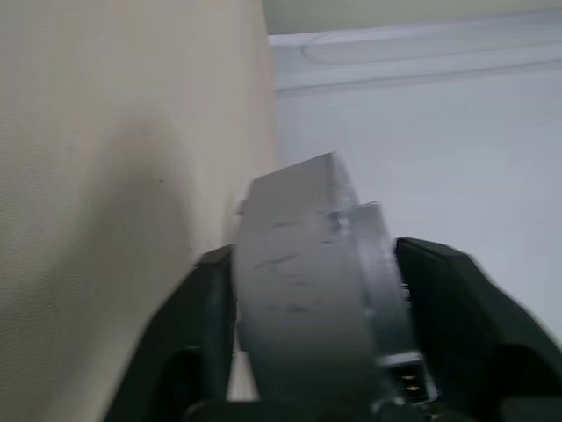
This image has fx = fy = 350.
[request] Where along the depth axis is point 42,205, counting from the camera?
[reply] about 0.080 meters
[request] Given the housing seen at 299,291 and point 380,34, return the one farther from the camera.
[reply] point 380,34
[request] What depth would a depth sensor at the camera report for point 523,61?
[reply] about 0.850 meters
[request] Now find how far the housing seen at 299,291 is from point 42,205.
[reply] about 0.063 meters
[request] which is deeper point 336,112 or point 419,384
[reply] point 336,112
